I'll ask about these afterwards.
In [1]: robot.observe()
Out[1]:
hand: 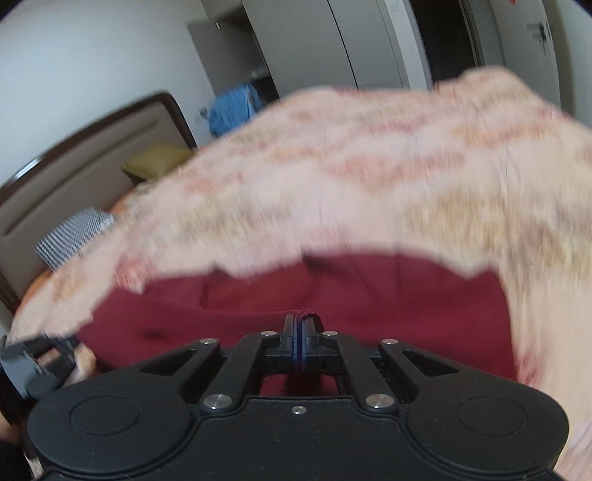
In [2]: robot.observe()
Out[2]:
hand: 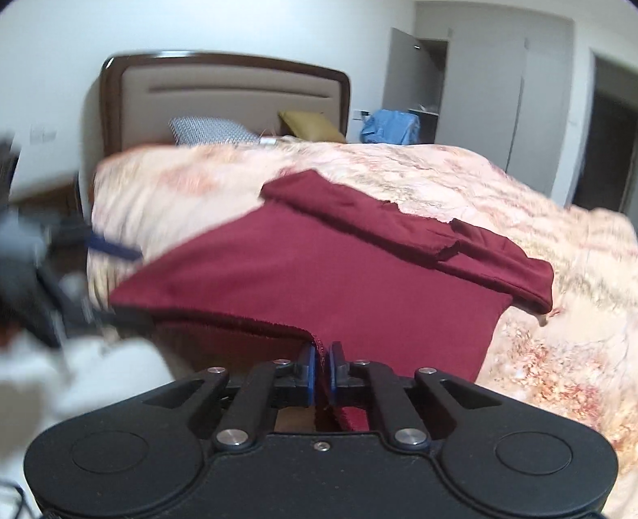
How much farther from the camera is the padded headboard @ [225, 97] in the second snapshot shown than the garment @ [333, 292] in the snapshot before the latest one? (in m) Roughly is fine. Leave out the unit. 1.3
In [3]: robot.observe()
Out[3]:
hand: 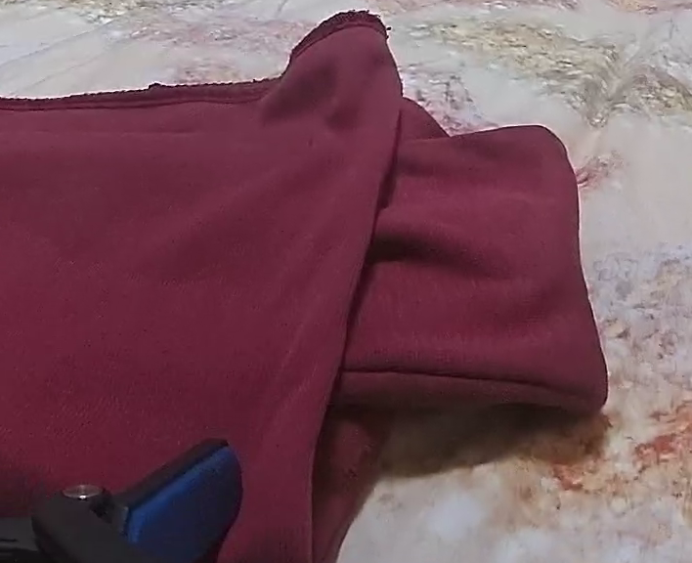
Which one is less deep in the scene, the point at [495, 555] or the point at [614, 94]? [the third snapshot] point at [495, 555]
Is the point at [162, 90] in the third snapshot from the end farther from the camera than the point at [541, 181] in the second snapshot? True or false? False
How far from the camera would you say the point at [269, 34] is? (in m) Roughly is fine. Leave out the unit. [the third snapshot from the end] 2.1
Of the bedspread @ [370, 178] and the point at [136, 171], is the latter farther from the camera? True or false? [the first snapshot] True
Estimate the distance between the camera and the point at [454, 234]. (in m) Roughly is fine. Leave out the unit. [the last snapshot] 0.2
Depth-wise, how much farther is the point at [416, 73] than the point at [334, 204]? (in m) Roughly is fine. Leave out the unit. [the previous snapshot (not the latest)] 2.4
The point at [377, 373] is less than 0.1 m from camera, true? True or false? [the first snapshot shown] True
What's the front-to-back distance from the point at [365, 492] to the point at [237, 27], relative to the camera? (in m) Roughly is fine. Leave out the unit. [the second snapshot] 1.5
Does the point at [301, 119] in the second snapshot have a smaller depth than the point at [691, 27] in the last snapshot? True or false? False
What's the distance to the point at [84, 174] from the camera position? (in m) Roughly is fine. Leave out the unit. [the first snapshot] 1.2
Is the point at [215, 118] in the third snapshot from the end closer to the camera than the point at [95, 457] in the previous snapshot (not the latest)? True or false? False
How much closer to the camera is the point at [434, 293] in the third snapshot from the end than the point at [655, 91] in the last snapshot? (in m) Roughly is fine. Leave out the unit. 0.2
